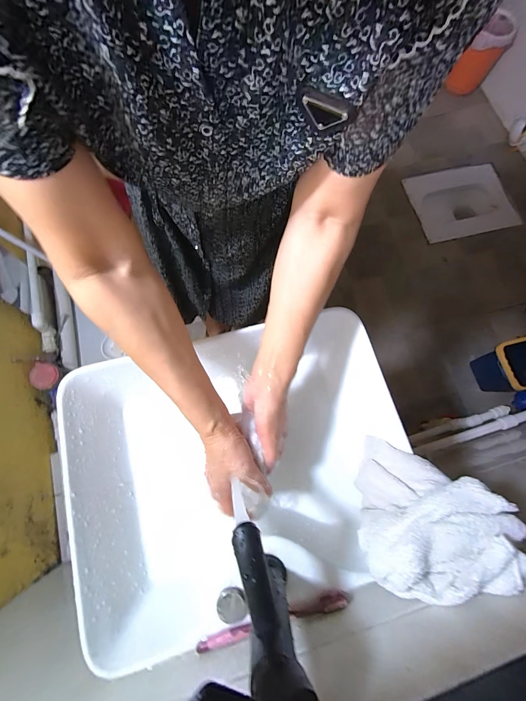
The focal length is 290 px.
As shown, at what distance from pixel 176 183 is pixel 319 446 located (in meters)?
0.450

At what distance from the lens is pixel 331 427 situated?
52.4cm

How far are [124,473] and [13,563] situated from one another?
0.598m

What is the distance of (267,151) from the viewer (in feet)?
0.821

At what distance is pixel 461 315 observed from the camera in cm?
147.2

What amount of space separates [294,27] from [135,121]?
115mm

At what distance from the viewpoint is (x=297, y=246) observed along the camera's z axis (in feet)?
1.102

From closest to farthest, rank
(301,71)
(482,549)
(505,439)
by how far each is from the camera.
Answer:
(301,71) → (482,549) → (505,439)

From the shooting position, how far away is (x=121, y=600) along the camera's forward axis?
1.298ft

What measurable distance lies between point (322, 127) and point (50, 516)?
118.8cm

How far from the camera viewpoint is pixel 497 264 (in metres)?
1.498

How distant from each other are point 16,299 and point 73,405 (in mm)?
930

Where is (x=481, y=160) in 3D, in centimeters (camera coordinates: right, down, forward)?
(116.3, -101.2, 156.2)

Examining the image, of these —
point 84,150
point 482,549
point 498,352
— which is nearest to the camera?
point 84,150

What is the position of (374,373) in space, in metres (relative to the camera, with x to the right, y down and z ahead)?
(0.174, 0.036, 0.457)

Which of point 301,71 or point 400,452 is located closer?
point 301,71

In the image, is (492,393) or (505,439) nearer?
(505,439)

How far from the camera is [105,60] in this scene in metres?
0.168

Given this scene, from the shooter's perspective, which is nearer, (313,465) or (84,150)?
(84,150)

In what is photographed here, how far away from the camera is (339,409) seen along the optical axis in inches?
20.23

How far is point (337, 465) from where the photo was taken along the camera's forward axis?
19.76 inches

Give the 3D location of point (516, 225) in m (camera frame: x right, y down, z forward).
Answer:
(1.281, -0.630, 1.482)

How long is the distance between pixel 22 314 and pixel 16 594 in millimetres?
769
